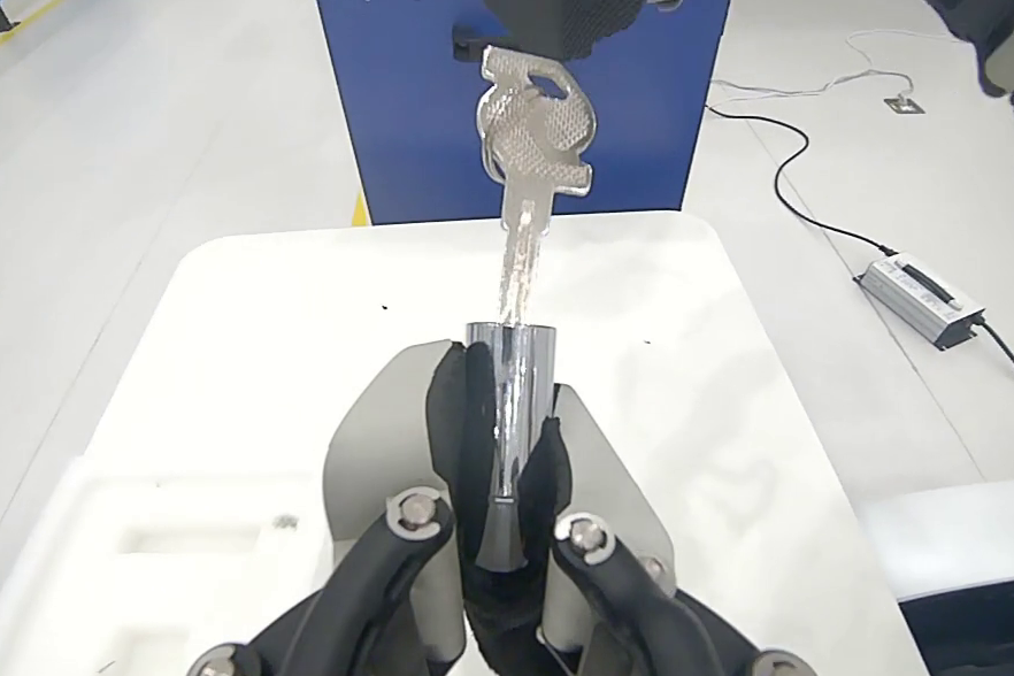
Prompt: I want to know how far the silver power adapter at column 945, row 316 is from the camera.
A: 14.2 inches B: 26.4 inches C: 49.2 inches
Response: C: 49.2 inches

